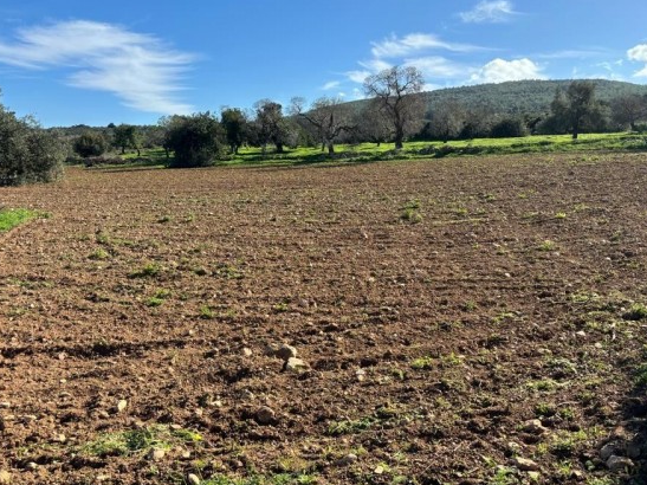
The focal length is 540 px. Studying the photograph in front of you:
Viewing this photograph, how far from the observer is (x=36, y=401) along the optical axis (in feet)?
21.1

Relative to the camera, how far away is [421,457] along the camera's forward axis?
488 centimetres

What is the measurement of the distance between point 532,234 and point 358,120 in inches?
2264

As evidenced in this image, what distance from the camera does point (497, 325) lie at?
8.02 m

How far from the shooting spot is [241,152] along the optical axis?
79583 mm

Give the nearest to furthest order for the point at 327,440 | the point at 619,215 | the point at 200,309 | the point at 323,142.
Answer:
the point at 327,440 < the point at 200,309 < the point at 619,215 < the point at 323,142

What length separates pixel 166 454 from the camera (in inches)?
203

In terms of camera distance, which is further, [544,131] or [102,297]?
[544,131]

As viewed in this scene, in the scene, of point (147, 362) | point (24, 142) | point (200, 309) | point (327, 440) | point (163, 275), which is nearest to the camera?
point (327, 440)

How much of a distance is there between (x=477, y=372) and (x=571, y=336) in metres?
1.79

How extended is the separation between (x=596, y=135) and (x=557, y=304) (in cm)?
6313

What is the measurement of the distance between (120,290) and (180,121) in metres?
51.1

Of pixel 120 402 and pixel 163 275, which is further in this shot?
pixel 163 275

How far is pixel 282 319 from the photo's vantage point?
8.86 meters

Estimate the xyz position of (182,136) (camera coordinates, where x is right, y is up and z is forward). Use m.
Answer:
(-14.74, 11.10, 57.26)

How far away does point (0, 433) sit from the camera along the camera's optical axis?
573 cm

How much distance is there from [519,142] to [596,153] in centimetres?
1582

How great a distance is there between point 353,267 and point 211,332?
4.36 metres

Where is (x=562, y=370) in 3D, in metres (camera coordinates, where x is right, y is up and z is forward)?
(2.88, -1.55, 6.37)

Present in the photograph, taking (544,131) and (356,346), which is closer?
(356,346)

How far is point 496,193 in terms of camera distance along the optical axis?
2175cm

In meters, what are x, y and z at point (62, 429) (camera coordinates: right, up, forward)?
(-2.77, -1.99, 5.76)

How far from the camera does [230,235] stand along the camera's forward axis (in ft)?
52.6
